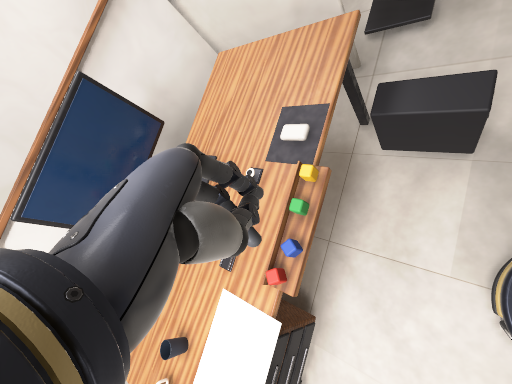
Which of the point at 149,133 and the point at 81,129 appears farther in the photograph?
the point at 149,133

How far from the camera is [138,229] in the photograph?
8.0 centimetres

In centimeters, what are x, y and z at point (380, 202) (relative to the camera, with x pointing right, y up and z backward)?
(73.7, -6.2, -138.9)

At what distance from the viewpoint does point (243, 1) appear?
1.482 metres

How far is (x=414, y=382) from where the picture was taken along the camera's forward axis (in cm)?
109.0

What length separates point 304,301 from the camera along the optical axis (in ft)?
4.834

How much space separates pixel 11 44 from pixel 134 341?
290.5 cm

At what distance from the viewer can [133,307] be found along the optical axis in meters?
0.068

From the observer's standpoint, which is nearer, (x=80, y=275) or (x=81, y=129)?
(x=80, y=275)

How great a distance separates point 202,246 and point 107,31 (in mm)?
1814

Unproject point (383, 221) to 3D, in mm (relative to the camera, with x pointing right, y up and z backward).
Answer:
(734, -170, -1351)

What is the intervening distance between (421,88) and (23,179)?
6.356 ft

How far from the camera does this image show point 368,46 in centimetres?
173.5

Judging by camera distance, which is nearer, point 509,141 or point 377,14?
point 509,141

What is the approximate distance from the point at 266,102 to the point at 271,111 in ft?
0.225

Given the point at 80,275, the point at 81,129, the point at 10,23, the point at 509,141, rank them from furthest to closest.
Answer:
the point at 10,23
the point at 509,141
the point at 81,129
the point at 80,275

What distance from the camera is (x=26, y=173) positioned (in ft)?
3.892

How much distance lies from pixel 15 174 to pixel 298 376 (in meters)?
2.658

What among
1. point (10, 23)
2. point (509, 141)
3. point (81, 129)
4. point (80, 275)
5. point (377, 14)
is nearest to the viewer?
point (80, 275)

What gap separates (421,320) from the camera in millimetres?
1137

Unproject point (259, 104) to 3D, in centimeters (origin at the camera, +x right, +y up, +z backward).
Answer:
(1.7, 42.3, -113.4)

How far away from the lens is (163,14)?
160.7cm

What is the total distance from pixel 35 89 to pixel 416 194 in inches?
118.77
